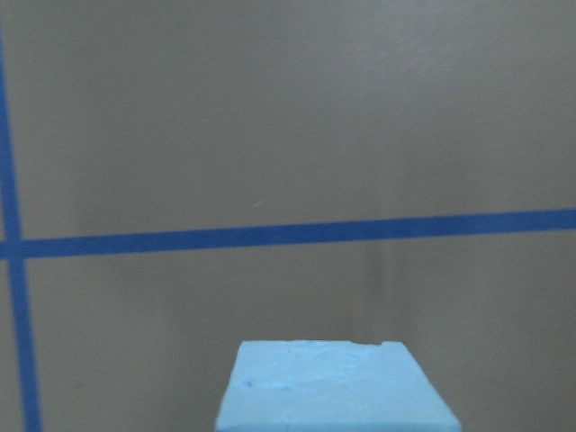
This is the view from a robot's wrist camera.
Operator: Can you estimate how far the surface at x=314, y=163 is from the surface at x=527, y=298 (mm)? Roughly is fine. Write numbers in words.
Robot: one hundred twenty millimetres
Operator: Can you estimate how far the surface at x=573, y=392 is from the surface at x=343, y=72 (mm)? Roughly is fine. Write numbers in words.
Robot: one hundred eighty-eight millimetres
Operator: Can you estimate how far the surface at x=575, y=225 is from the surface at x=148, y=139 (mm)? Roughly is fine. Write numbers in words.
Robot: two hundred eleven millimetres
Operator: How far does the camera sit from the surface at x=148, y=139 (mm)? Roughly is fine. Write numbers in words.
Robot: two hundred eleven millimetres
